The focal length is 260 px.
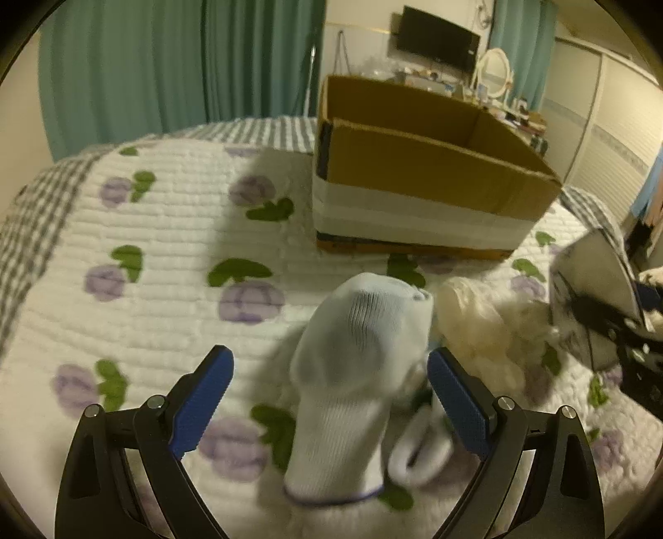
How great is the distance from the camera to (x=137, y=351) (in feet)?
0.468

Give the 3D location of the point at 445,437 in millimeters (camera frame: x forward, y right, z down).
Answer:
(110, 63, 86)

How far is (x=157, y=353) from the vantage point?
14.6 centimetres

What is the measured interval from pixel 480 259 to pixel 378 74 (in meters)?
1.720

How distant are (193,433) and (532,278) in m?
0.315

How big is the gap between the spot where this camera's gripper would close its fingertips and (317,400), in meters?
0.029

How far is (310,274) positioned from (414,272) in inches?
3.57

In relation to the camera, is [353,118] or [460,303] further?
[353,118]

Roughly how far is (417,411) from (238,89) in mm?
2215

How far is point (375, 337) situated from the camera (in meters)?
0.100

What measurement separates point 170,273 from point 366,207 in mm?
164

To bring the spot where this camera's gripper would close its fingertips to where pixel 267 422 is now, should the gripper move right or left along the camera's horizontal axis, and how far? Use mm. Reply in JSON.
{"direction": "left", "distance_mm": 38}

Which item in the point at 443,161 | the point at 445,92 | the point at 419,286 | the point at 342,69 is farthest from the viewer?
the point at 342,69

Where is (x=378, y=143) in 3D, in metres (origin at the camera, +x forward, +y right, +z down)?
(0.130, 0.028, -0.078)

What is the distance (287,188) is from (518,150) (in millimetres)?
261

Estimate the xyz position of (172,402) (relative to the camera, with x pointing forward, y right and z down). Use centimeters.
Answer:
(6.4, -5.1, 4.0)

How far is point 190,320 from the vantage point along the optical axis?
6.53 inches

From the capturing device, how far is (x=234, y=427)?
131mm

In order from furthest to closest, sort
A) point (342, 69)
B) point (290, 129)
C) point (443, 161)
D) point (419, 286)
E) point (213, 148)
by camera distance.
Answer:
point (342, 69) > point (290, 129) > point (213, 148) > point (419, 286) > point (443, 161)

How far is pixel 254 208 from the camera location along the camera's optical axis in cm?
23.2

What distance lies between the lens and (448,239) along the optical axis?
0.639 feet

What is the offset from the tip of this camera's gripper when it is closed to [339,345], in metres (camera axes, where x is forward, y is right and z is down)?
(-0.022, 0.005, -0.006)

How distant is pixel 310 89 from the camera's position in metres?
1.588

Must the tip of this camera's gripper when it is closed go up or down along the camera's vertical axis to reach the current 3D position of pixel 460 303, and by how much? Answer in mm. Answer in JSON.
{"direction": "up", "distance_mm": 20}

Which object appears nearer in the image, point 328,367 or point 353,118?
point 328,367

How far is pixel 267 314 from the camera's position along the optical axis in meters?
0.179

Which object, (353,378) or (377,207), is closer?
(353,378)
